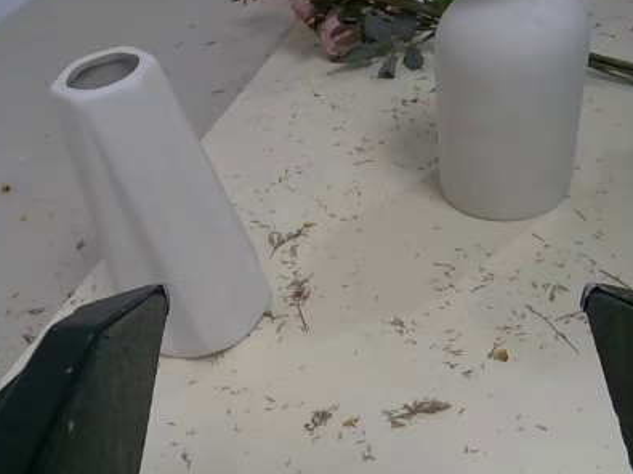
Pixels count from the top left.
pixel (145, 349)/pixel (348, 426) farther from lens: Pixel (348, 426)
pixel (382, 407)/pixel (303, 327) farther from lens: Pixel (303, 327)
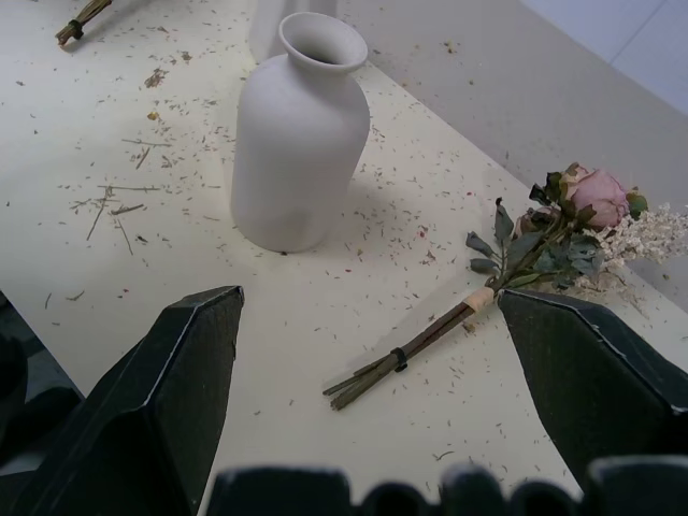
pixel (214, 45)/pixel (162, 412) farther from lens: Pixel (214, 45)
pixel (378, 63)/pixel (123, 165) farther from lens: Pixel (378, 63)
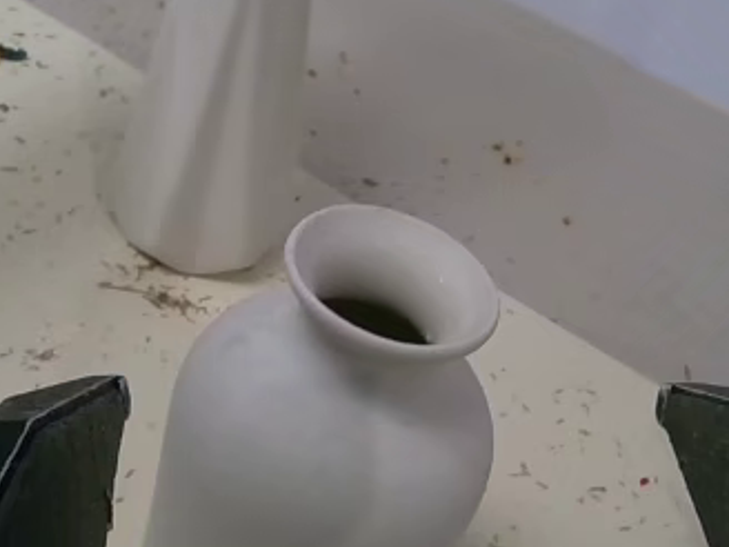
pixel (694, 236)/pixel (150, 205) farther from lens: Pixel (694, 236)
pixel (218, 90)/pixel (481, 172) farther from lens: Pixel (481, 172)
